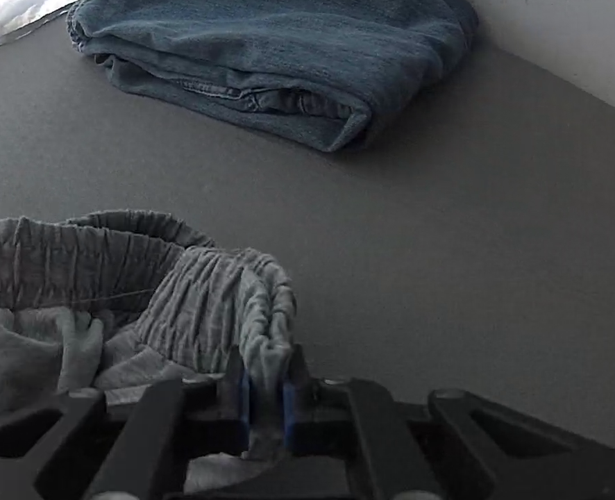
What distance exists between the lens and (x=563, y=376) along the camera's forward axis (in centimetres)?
24.5

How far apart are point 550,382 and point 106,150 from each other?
33.5 centimetres

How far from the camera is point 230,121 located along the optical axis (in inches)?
14.80

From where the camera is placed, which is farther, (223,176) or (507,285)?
(223,176)

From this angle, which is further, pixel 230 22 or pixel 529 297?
pixel 230 22

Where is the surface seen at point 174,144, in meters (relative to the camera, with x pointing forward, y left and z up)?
(0.364, 0.097, 0.077)

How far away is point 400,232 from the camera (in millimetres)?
307

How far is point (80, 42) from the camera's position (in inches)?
17.07

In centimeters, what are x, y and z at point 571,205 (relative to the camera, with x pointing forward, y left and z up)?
(31.8, -18.0, 2.8)

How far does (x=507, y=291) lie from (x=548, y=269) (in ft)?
0.113

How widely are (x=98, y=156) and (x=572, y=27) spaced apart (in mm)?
403

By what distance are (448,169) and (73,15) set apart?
35.5 cm

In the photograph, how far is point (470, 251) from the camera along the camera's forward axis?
0.975 ft

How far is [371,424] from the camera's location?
0.262ft

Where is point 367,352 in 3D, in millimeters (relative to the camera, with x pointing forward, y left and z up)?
(259, -31, -52)

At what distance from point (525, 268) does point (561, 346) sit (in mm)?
54

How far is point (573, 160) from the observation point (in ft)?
1.136

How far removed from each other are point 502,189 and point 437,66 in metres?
0.106

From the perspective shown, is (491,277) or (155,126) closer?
(491,277)

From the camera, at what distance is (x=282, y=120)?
0.354 m

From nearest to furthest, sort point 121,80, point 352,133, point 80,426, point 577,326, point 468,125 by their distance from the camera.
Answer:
point 80,426 → point 577,326 → point 352,133 → point 468,125 → point 121,80

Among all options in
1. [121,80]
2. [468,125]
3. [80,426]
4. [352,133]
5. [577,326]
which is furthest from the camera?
[121,80]

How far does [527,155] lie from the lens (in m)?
0.348
